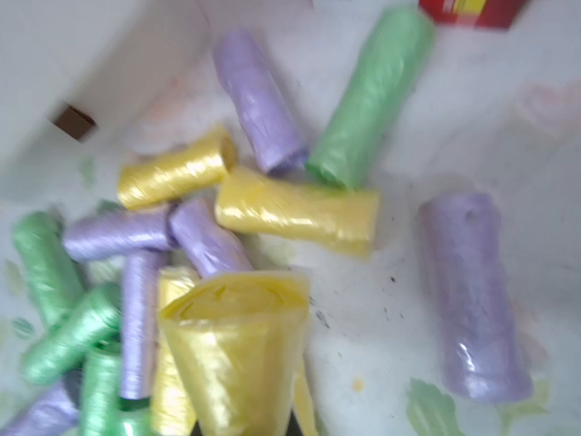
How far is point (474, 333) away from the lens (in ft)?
0.569

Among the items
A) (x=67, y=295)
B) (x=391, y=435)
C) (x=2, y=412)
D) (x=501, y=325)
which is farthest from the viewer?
(x=2, y=412)

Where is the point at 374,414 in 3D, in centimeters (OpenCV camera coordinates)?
(5.2, 11.7, 20.3)

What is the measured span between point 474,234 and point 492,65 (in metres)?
0.110

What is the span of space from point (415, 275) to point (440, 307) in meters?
0.030

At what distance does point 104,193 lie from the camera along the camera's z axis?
10.67 inches

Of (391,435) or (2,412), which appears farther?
(2,412)

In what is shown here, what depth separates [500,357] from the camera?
171mm

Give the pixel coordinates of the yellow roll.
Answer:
[230, 352]

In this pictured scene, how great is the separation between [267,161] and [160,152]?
113 millimetres

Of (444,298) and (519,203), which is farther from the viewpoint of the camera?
(519,203)

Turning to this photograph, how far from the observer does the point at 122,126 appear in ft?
0.894

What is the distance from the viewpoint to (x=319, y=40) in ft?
0.809

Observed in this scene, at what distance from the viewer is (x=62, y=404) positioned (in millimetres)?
220

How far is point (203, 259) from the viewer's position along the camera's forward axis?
0.207 meters

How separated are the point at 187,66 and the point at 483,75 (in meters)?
0.223

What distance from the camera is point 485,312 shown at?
0.570 ft

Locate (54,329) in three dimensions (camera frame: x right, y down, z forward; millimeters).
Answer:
(-198, 87, 227)
